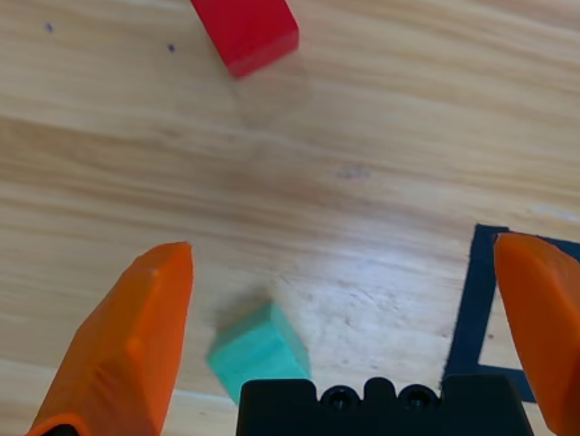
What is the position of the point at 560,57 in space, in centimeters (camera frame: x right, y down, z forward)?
(15.4, -9.1, 29.1)

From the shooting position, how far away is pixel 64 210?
30.1 centimetres

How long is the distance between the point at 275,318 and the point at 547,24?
0.224 m

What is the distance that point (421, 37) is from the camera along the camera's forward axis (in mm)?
291

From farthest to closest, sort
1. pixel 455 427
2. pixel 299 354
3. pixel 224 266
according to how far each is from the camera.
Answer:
1. pixel 224 266
2. pixel 299 354
3. pixel 455 427

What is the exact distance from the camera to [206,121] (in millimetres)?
296

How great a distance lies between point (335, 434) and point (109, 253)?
256 millimetres

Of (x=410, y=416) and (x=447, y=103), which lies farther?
(x=447, y=103)

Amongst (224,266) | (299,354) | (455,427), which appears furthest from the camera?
(224,266)

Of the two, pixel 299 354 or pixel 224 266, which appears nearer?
pixel 299 354

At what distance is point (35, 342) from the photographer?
12.14 inches

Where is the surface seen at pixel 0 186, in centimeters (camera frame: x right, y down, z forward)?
(-16.3, -1.8, 30.0)

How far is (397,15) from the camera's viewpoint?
29.0cm

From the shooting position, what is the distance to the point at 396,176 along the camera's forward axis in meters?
0.298

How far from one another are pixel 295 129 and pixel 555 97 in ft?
0.494

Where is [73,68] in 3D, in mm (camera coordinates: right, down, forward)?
(-119, -82, 294)

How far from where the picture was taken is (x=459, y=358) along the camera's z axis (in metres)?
0.309

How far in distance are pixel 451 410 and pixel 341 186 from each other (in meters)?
0.229

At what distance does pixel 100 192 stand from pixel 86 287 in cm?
5.6

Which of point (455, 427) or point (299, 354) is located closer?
point (455, 427)

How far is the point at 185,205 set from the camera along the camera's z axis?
300mm

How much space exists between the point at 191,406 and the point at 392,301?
0.135 meters

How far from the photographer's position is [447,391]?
0.078 m
